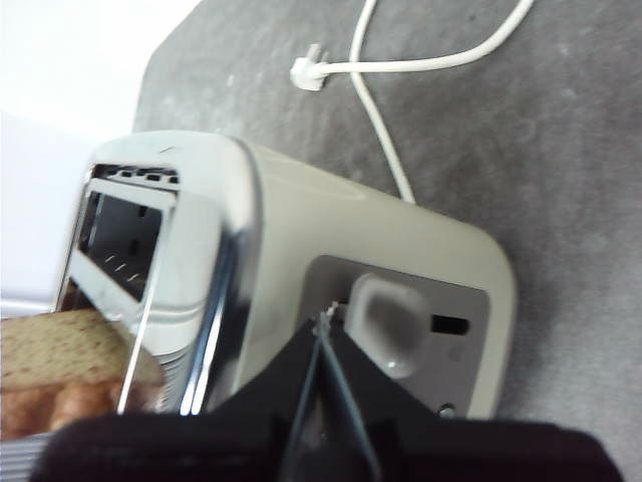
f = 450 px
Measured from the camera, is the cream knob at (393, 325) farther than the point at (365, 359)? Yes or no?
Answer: yes
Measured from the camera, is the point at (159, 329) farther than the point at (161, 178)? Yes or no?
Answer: no
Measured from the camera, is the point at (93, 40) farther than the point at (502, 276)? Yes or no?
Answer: yes
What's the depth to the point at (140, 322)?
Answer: Approximately 16.9 cm.
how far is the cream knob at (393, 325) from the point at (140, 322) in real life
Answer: Just about 9.5 cm.
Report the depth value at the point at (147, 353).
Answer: Depth: 16.1 cm.
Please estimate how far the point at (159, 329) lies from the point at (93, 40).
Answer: My estimate is 97.9 cm.
